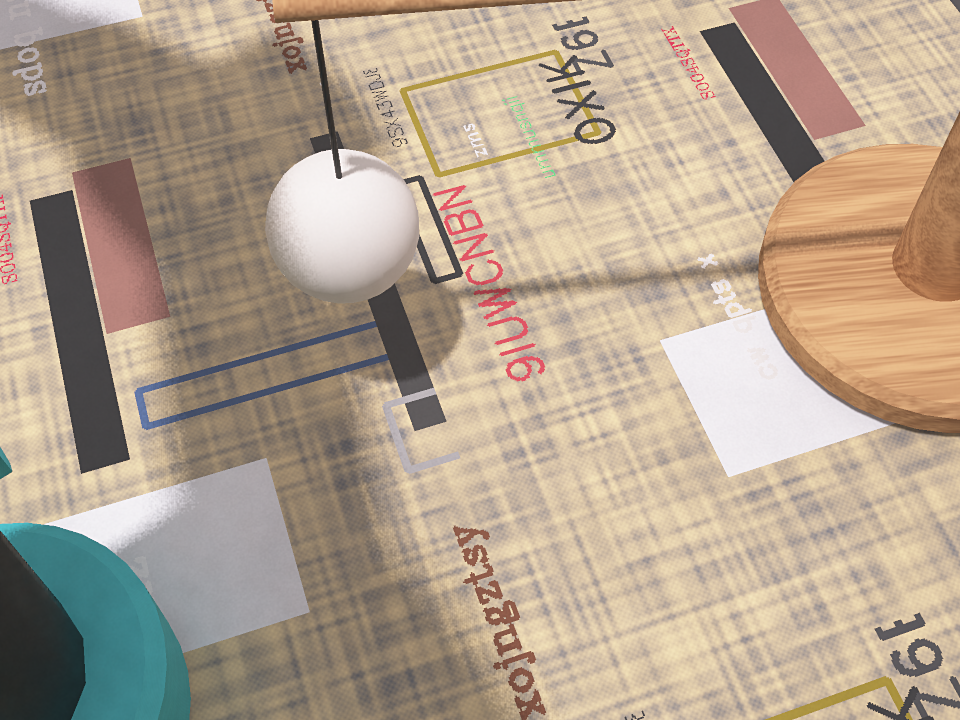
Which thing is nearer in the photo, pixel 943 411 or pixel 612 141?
pixel 943 411

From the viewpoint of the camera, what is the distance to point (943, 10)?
0.437 m

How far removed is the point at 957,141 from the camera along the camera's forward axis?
311 millimetres

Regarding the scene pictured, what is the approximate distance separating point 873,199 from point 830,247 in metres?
0.024

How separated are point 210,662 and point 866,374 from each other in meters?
0.195

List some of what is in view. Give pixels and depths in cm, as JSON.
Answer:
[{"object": "ball", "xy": [342, 226], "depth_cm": 29.5}]

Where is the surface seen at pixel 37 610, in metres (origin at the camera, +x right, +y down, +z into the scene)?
(-0.090, 0.051, 0.246)

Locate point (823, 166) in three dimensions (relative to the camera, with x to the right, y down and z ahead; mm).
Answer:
(108, -61, 380)

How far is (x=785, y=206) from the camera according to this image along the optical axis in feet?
1.221

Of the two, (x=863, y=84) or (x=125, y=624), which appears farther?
(x=863, y=84)

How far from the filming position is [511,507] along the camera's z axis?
0.334 meters

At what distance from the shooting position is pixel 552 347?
36.2 centimetres

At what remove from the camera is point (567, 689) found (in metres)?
0.307

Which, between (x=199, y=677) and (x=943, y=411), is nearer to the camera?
(x=199, y=677)

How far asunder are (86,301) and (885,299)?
24.0cm

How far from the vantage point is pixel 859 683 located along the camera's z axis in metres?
0.308

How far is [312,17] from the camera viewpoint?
0.826 feet

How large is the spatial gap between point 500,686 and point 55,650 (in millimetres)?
111
